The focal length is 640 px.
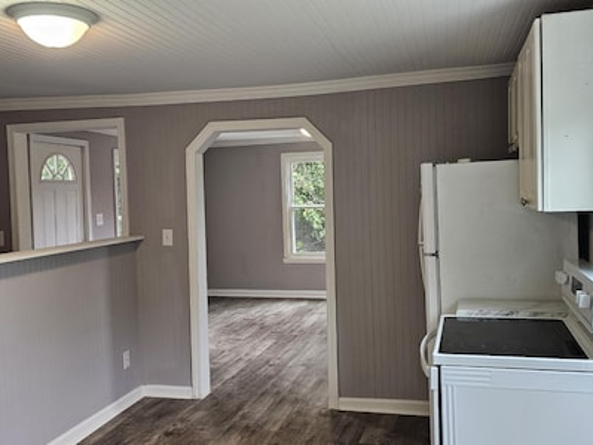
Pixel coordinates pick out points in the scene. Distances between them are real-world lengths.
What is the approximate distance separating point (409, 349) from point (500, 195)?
128 cm

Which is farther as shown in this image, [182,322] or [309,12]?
[182,322]

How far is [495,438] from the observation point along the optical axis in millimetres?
2185

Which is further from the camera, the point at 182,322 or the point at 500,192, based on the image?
the point at 182,322

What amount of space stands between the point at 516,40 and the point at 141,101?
2362mm

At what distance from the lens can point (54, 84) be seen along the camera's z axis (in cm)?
371

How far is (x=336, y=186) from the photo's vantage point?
3963mm

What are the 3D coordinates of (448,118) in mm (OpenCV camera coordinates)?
(887, -609, 3746)

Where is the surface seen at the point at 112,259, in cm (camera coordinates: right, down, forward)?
(-116, 23, 398)

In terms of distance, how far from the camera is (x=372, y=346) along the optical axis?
3.97 meters

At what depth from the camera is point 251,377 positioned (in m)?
4.76

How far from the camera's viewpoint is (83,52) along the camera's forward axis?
294cm

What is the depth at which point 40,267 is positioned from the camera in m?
3.27

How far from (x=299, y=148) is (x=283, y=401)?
4.33 metres

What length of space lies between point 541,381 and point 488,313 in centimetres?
72

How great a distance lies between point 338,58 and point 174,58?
32.7 inches

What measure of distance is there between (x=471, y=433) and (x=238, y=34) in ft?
5.98

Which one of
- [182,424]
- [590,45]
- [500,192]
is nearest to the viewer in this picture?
[590,45]

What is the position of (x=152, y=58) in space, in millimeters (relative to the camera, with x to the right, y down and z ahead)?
(-709, -804, 3105)

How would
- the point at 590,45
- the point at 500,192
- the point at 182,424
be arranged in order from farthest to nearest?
the point at 182,424 > the point at 500,192 > the point at 590,45

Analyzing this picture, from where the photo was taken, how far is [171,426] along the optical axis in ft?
12.4

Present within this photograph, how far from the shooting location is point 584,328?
92.6 inches

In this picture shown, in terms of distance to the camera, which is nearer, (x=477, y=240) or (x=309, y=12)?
(x=309, y=12)
